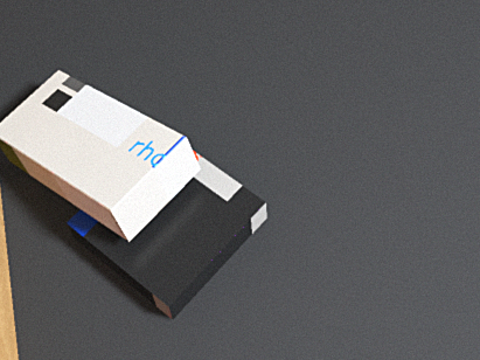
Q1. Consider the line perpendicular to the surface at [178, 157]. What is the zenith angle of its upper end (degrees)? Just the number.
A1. 75

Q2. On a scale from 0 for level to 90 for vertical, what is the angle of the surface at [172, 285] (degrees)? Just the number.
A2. 0

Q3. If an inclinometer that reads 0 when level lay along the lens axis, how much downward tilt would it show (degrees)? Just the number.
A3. 60

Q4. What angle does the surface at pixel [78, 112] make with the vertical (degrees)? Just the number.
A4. 75

